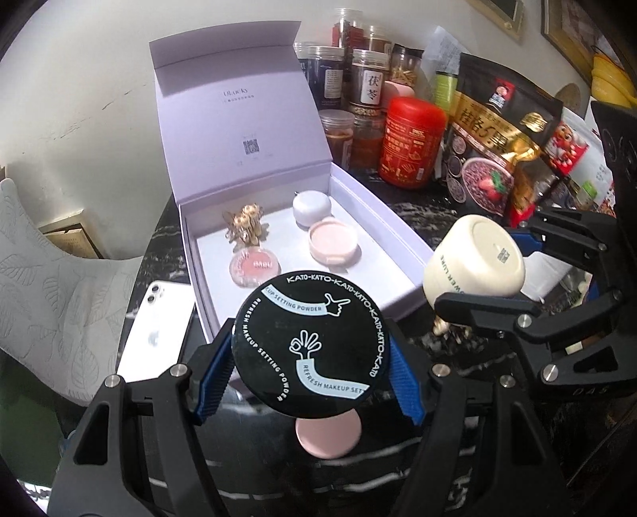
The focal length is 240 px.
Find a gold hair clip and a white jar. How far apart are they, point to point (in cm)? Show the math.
Gold hair clip: at (245, 226), depth: about 27.2 cm
White jar: at (311, 205), depth: about 29.8 cm
Difference in the image plane: about 8.2 cm
Depth difference = 29.8 - 27.2 = 2.6 cm
Total distance = sqrt(difference in the image plane^2 + depth difference^2) = sqrt(8.2^2 + 2.6^2) = 8.6 cm
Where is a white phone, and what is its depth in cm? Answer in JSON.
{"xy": [153, 330], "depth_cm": 20.9}
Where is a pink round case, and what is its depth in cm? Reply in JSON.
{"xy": [333, 242], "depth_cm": 27.6}
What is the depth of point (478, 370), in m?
0.194
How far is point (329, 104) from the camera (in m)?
0.350
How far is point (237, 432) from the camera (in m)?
0.160
